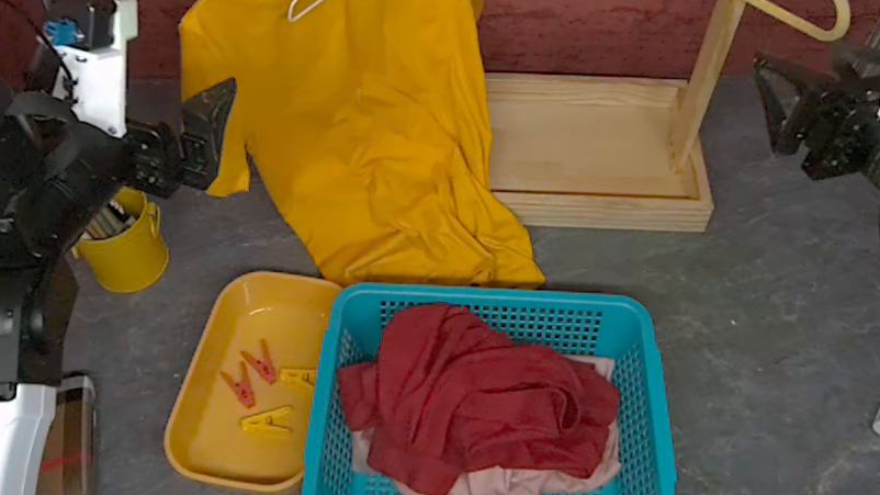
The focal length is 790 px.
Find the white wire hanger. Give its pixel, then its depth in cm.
(293, 15), 78.1 cm
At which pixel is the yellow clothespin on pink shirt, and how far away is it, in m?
(264, 419), 0.885 m
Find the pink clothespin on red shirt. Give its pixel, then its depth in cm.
(266, 367), 92.4 cm
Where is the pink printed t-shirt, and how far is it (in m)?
(493, 493), 0.803 m
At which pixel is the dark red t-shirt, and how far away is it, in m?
(446, 403), 0.765 m
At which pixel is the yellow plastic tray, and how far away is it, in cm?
(240, 420), 88.1 cm
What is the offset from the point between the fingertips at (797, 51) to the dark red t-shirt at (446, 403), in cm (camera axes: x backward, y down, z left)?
-15.5, 31.8, 27.0
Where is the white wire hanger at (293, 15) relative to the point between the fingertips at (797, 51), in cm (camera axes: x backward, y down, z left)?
-17.1, -5.8, 42.0
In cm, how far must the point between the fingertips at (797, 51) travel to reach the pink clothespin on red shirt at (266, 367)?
65.8
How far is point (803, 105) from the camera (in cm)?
53.2
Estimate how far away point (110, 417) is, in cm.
89.7
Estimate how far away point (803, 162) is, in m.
0.55
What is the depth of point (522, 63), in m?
1.23
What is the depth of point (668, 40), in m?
1.19
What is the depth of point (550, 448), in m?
0.81
